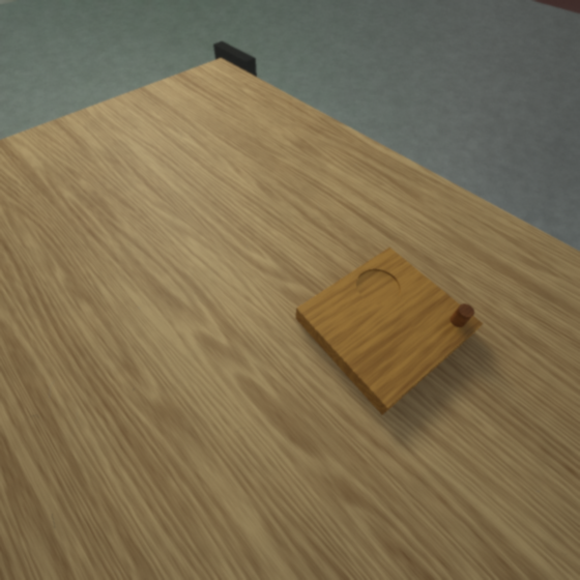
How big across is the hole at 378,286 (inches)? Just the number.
2

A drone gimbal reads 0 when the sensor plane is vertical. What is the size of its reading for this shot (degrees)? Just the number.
55

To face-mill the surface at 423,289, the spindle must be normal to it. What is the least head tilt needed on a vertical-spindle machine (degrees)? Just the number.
0

